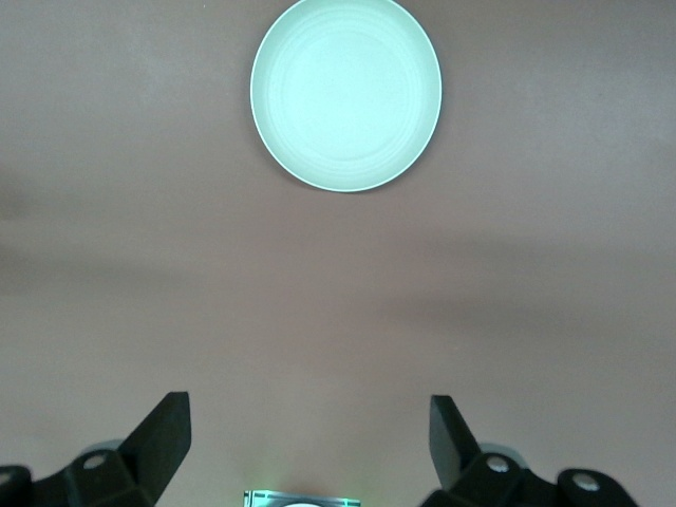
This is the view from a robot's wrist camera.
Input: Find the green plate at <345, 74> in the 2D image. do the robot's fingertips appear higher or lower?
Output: lower
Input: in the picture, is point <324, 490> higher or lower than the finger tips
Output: lower
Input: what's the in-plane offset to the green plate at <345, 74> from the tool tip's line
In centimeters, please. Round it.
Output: right by 2 cm and up by 24 cm
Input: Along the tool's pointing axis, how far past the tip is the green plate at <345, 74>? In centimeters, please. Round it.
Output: 36 cm
